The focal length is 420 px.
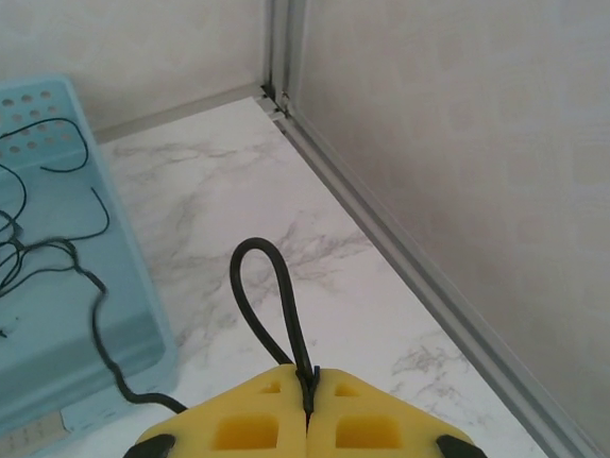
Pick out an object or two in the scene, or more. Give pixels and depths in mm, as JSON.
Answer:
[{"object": "blue basket", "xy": [29, 399], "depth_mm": 291}]

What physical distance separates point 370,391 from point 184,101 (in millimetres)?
484

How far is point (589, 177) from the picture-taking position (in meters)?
0.270

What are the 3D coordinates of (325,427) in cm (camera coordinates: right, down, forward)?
(0.3, 3.2, 6.7)

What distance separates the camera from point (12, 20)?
13.48 inches

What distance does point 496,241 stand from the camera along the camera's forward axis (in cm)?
35.9

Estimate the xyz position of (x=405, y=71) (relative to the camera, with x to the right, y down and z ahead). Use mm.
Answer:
(89, -140, 373)

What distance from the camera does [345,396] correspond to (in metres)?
0.076

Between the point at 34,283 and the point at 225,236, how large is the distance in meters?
0.159

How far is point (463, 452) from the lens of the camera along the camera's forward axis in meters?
0.060

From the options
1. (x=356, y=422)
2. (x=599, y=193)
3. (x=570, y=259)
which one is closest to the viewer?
(x=356, y=422)

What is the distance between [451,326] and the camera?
0.368 meters

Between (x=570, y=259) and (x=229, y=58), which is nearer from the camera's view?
(x=570, y=259)

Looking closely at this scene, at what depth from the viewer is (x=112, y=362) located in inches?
12.20

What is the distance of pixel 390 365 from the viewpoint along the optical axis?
0.335 m

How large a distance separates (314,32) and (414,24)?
156mm

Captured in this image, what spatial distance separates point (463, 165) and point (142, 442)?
34.7 centimetres

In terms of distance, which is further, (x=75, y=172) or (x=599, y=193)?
(x=75, y=172)
